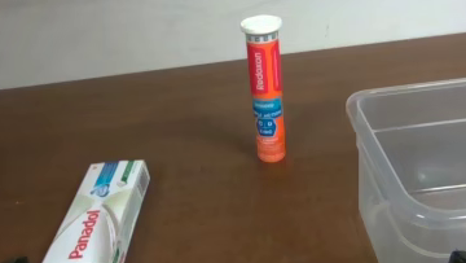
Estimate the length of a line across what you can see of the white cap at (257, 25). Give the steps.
Real span ≈ 3.1 cm
Edges: (241, 25), (280, 25)
Span in the image = 280 - 241 = 39 px
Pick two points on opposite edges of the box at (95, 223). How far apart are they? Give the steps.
Real span ≈ 5.4 cm
Edges: (67, 215), (131, 235)
Span in the image = √((131 - 67)² + (235 - 215)²) = 67 px
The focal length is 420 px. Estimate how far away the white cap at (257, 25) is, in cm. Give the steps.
Depth = focal length × real span / span in the image = 420 × 3.1 / 39 = 33.4 cm
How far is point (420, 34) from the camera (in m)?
0.622
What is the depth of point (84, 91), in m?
0.587
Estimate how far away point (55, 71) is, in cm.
61.7
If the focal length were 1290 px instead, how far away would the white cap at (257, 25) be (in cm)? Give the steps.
Depth = focal length × real span / span in the image = 1290 × 3.1 / 39 = 102.5 cm
